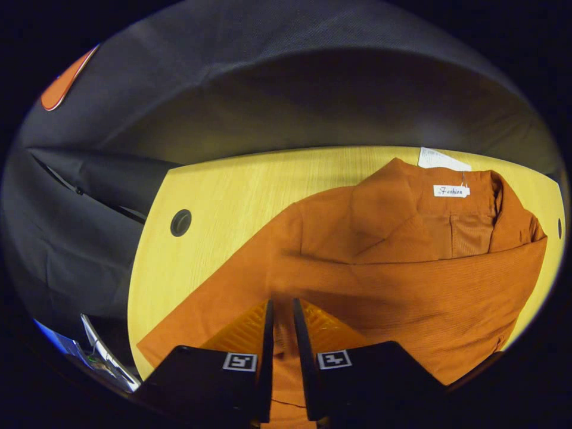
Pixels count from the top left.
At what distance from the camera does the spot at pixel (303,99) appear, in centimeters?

Approximately 16.0 centimeters.

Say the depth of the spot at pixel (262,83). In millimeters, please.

It's about 135 millimeters away.

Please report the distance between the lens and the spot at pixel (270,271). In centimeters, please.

I'd say 20.5 centimeters.

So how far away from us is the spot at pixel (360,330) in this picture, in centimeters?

It's about 14.3 centimeters away.

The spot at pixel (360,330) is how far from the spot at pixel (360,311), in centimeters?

It comes to 2.4 centimeters.

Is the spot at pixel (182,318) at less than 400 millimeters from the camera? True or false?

true

